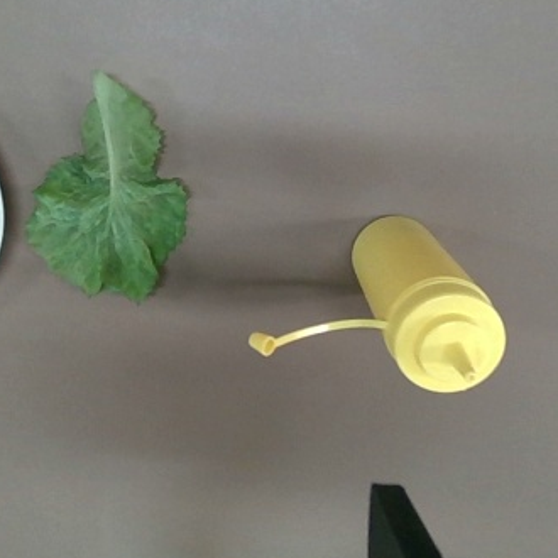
> How far does the hand need to go straight ahead to be even with the yellow squeeze bottle, in cm? Tell me briefly.
Approximately 18.9cm.
> sideways + vertical offset from gripper axis to the lettuce leaf
[cm] Tell me briefly.
7.6cm to the left and 5.1cm up should do it.
> Is the yellow squeeze bottle on the left or right of the gripper as seen in the photo? Tell me briefly.
Going by the photo, right.
> find the forward offset of the lettuce leaf from the fingertips along the tool axis
[cm] Tell me briefly.
Close to 34.2cm.
> Along the hand's up/down axis, how far is the yellow squeeze bottle from the gripper's pointing line, in cm? Tell me briefly.
Around 0.2cm up, I think.
